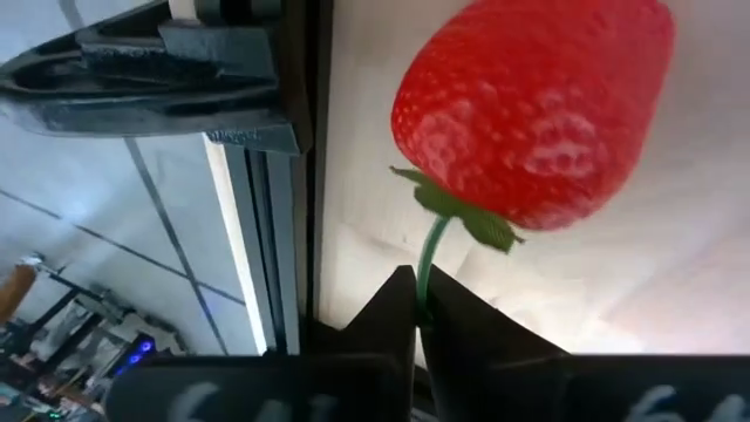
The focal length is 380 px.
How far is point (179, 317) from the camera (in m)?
3.260
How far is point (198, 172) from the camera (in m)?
1.619
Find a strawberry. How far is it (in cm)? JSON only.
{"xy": [524, 106], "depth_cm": 5.9}
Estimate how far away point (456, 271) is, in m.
0.127
